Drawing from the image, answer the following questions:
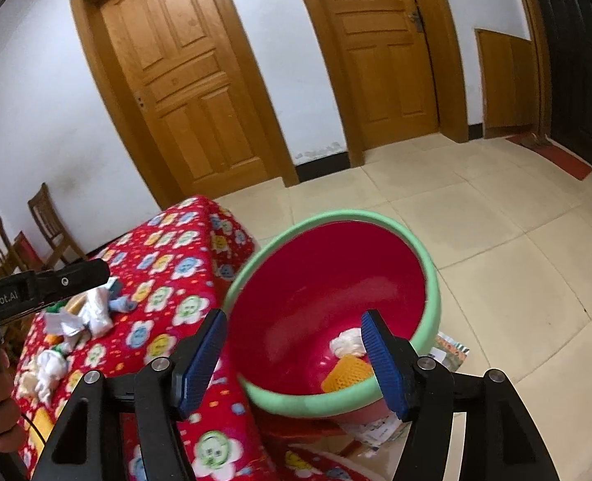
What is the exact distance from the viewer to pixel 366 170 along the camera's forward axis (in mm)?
1523

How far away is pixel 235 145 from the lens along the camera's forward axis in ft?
5.339

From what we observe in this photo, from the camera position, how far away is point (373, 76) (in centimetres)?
142.9

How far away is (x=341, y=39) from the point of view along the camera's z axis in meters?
1.251

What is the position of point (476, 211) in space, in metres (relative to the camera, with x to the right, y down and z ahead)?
(0.848, -0.143, 0.978)

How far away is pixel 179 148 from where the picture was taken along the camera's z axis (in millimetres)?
1585

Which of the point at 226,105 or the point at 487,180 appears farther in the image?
the point at 226,105

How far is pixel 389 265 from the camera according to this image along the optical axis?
0.313 m

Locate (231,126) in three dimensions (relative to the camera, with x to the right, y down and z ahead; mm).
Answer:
(-430, -759, 1544)

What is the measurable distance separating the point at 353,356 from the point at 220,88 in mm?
1638

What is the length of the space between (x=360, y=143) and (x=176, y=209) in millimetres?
1352

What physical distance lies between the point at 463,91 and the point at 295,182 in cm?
139.1

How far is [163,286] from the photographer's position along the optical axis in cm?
27.4

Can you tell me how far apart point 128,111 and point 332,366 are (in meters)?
1.786

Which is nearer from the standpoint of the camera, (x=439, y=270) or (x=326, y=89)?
(x=439, y=270)

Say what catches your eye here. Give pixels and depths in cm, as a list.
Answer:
- crumpled white tissue (347, 342): 40.8 cm
- basin (430, 295): 19.4 cm

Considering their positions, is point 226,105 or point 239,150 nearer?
point 226,105

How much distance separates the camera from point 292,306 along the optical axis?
0.389 metres
